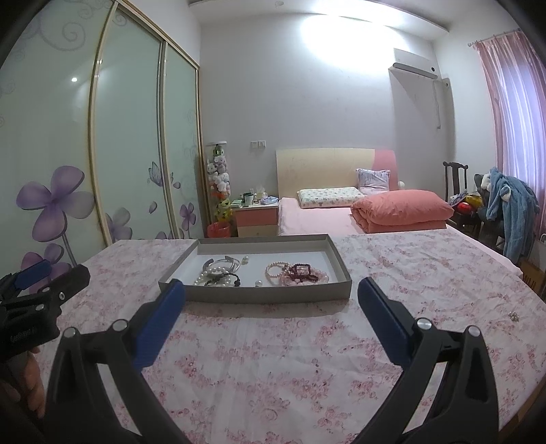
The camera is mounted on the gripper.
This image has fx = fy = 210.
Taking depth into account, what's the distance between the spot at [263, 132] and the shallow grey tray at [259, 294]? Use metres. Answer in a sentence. Between the spot at [263, 132] and the shallow grey tray at [259, 294], the distance is 2.29 meters.
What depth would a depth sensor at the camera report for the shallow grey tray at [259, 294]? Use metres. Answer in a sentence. The depth of the shallow grey tray at [259, 294] is 0.31 meters.
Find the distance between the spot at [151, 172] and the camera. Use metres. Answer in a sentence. The spot at [151, 172] has a depth from the camera of 1.40 meters.
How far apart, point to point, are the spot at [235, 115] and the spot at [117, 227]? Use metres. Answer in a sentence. In the real scene, the spot at [235, 115] and the spot at [117, 227] are separated by 1.84 meters, point to point.
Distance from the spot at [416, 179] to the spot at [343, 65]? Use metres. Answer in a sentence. The direct distance between the spot at [343, 65] and the spot at [416, 179] works out to 1.78 meters.
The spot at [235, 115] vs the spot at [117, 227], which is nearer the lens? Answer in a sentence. Of the spot at [235, 115] and the spot at [117, 227], the lower depth value goes to the spot at [117, 227].
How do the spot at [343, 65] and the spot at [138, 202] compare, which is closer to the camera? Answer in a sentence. Depth-wise, of the spot at [343, 65] and the spot at [138, 202], the nearer is the spot at [138, 202].
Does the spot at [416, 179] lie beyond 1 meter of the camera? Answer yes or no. Yes
